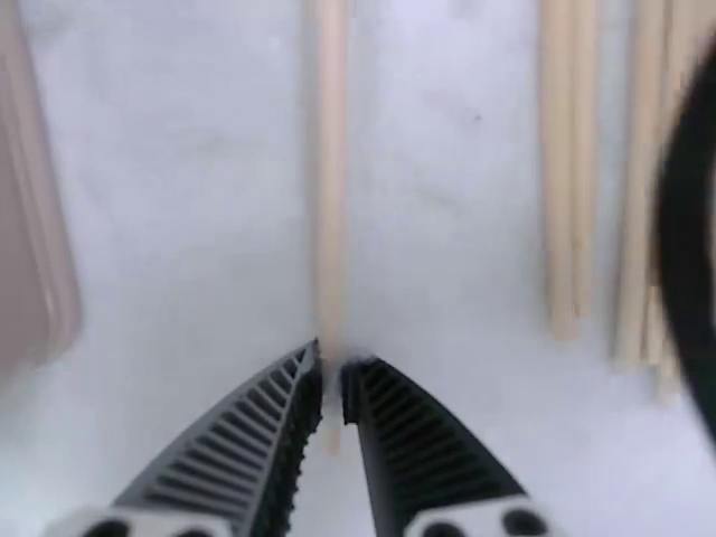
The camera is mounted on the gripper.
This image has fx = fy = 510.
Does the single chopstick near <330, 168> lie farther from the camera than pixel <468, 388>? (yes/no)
no
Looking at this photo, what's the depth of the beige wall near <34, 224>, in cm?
12.3 centimetres
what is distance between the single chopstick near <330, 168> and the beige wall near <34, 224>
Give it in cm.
7.3 centimetres
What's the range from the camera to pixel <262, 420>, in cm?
10.2 centimetres
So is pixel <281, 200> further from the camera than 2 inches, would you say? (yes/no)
yes
